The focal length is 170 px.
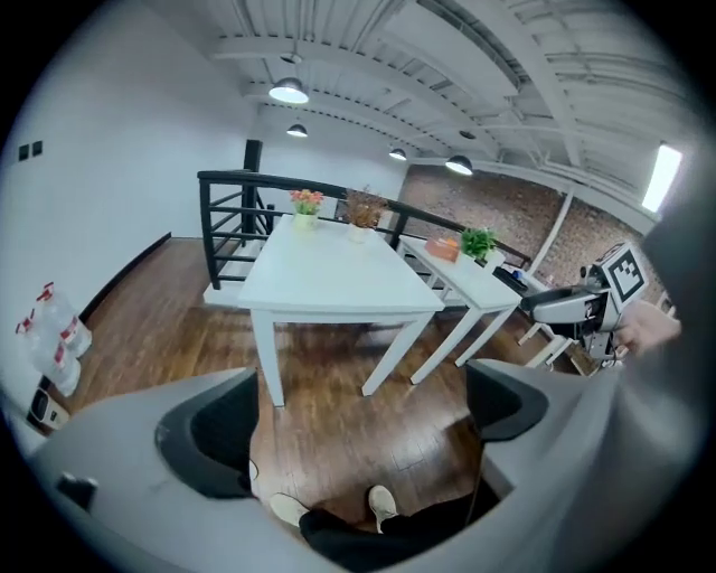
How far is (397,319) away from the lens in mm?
553

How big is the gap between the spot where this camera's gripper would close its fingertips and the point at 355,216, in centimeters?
76.6

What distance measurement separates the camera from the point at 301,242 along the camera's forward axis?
0.687 m

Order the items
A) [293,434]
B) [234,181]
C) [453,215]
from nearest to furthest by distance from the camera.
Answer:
[293,434] → [234,181] → [453,215]

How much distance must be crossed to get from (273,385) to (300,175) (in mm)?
5856

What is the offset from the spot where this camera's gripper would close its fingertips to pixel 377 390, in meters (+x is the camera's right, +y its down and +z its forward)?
(0.104, 0.637, 0.887)

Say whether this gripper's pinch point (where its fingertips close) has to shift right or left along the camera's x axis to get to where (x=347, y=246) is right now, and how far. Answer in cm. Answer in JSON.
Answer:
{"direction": "left", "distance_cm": 7.0}

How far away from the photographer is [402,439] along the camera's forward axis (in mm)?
744

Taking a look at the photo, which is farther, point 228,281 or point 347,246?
point 228,281

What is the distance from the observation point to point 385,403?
925 millimetres

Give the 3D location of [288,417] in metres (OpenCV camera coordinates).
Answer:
(-0.386, 0.712, 0.720)

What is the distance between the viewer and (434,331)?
163.2 centimetres

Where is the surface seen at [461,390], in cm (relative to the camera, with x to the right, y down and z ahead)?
(80.4, 84.1, 109.7)

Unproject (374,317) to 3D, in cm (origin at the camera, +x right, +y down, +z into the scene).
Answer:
(4.3, 10.2, 51.9)

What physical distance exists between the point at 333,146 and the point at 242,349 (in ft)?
20.028

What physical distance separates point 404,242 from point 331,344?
0.974 metres

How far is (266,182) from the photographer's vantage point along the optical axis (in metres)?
0.879

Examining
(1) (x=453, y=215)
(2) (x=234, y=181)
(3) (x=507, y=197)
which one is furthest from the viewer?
(1) (x=453, y=215)

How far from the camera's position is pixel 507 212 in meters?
3.289

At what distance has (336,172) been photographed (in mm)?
5099

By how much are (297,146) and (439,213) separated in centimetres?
515.8

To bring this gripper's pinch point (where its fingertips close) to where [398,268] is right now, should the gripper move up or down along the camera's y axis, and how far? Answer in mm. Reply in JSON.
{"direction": "up", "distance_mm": 127}

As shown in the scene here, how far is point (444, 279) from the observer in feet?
2.989

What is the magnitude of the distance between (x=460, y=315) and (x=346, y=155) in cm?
586.2

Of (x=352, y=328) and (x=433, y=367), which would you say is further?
(x=352, y=328)

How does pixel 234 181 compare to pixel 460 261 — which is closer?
pixel 234 181

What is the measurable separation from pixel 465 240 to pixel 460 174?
17.712 ft
